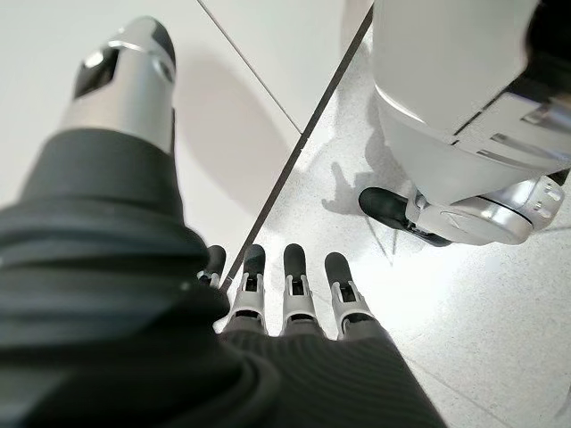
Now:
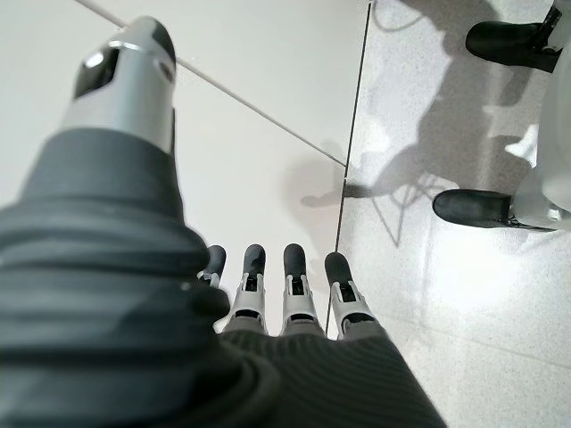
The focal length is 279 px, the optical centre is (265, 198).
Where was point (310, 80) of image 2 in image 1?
[286, 29]
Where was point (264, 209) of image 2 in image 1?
[197, 120]
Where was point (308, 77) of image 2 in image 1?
[285, 25]
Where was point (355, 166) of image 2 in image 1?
[314, 143]
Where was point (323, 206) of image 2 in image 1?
[265, 158]
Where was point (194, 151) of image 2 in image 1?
[133, 16]
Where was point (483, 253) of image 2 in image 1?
[381, 248]
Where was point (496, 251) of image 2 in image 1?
[392, 249]
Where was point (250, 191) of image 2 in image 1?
[186, 93]
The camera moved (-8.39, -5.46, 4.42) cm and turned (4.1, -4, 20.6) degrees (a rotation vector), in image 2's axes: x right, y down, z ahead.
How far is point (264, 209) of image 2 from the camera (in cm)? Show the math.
Match in image 1: (197, 120)
Lens distortion: small
Corrected for the turn = (197, 120) rotated by (-4.1, 4, -20.6) degrees = (199, 166)
Disparity in x = 199 − 264 = -65 px
Pixels from centre = 199 − 265 = -66 px
Depth = (focal length × move right − pixels from centre × move ahead) / disparity = (279 × (-8.39) − (-66) × 4.42) / (-65) = (-2340.81 − (-291.72)) / (-65) = -2049.09 / (-65) = 31.5 cm
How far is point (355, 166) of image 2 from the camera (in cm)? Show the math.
Match in image 1: (314, 143)
Lens distortion: small
Corrected for the turn = (314, 143) rotated by (-4.1, 4, -20.6) degrees = (314, 145)
Disparity in x = 314 − 355 = -41 px
Pixels from centre = 314 − 265 = 49 px
Depth = (focal length × move right − pixels from centre × move ahead) / disparity = (279 × (-8.39) − 49 × 4.42) / (-41) = (-2340.81 − 216.58) / (-41) = -2557.39 / (-41) = 62.4 cm
